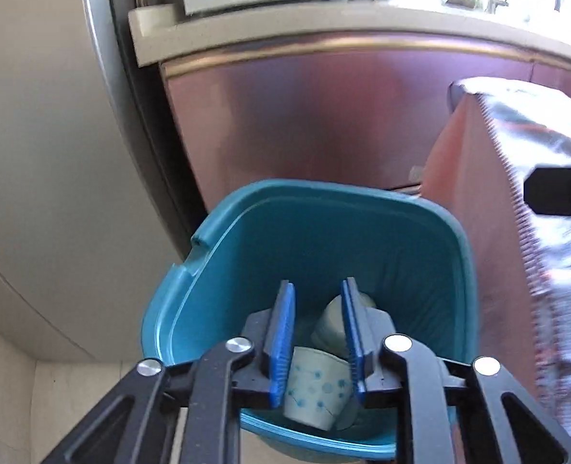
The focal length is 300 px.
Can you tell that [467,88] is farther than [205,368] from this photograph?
Yes

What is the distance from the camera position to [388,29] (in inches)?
13.76

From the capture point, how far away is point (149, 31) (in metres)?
0.31

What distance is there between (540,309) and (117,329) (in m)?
0.80

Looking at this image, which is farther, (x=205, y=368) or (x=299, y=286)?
(x=299, y=286)

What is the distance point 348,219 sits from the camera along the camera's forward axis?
234 mm

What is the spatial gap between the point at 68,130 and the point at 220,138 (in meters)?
0.24

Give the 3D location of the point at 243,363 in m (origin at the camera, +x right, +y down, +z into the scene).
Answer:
(-0.013, 0.037, 0.077)

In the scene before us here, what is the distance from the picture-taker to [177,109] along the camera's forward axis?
0.41 meters

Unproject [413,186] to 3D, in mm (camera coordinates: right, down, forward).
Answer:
(273, -95, 582)

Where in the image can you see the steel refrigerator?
(25, 142)

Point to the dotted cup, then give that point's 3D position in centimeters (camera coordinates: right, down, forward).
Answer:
(314,392), at (2.1, 13.6, 22.1)

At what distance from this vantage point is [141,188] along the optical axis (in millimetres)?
390

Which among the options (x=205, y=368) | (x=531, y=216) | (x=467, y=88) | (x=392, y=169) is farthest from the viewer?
(x=392, y=169)

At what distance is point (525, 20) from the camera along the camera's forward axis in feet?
2.22

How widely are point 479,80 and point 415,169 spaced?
0.33m

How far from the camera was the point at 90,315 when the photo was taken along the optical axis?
0.59 meters

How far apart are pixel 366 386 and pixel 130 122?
430 mm

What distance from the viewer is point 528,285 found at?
3.57 inches
